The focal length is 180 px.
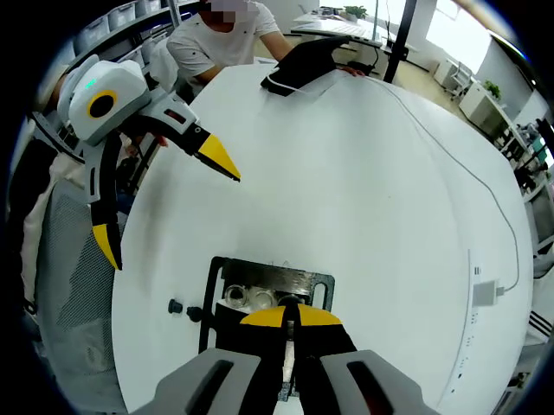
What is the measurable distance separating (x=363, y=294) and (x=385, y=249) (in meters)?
0.061

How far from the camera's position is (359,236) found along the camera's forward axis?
0.674 ft

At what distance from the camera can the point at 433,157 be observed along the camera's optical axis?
253 mm

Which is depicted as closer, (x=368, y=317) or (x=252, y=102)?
(x=368, y=317)

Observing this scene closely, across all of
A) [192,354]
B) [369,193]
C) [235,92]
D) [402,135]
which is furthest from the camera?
[235,92]

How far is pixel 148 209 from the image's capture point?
8.75 inches

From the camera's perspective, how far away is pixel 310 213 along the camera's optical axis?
0.217 metres

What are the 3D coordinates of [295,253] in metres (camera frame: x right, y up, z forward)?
(0.010, -0.038, 0.200)

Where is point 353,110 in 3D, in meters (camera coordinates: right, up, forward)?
(0.128, 0.208, 0.289)

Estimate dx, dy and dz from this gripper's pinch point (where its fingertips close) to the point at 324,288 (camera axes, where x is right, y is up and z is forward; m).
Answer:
(0.036, -0.012, 0.058)

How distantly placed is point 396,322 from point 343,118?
32.4 centimetres

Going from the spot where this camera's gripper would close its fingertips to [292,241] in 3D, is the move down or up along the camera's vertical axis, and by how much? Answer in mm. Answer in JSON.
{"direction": "up", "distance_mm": 37}

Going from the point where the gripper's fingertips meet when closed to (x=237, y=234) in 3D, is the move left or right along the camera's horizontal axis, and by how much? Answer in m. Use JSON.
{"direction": "left", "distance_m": 0.061}

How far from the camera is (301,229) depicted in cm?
20.9

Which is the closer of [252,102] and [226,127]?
[226,127]

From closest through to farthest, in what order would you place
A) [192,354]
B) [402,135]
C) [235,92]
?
[192,354] → [402,135] → [235,92]

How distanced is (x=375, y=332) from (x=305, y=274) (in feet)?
0.397

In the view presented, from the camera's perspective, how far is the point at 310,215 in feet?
0.706

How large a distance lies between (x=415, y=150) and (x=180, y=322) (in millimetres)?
451

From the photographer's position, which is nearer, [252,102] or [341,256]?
[341,256]

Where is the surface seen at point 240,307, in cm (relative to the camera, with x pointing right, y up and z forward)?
(-3.8, -7.3, 13.6)

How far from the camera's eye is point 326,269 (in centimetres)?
19.3

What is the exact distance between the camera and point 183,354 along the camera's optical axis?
154 mm

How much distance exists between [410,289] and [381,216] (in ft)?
0.338

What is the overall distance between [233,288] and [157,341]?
0.537ft

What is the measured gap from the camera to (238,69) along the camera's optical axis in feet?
1.209

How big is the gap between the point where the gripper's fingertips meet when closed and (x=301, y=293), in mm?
20
